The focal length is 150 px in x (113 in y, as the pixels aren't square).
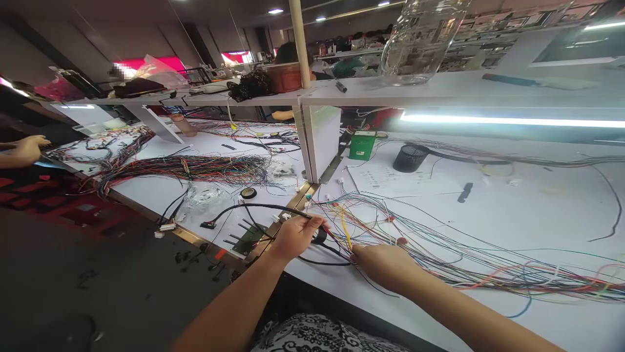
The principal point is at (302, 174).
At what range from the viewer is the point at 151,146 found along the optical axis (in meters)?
1.053

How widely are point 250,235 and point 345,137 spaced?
2.444 feet

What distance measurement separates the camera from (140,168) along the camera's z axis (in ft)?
2.532

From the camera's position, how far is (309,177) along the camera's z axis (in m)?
0.539

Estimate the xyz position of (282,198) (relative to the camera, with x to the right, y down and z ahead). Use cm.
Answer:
(-6.6, 10.7, 51.8)

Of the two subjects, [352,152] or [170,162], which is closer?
[352,152]

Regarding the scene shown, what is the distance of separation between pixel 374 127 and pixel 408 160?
1.387 feet

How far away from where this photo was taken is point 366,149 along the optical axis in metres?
0.600

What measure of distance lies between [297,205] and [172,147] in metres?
1.046

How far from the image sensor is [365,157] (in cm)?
62.9

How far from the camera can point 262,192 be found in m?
0.553

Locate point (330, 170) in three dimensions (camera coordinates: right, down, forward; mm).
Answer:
(119, -25, 640)

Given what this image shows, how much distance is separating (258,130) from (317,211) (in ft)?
2.771

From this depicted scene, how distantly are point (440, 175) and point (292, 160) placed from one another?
1.798 ft

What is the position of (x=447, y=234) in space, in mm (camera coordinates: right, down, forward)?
(353, 192, 373)

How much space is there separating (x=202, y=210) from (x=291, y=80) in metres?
0.515

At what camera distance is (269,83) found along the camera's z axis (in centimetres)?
35.7

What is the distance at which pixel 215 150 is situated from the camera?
2.924 ft

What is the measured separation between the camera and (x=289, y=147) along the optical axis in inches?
31.26
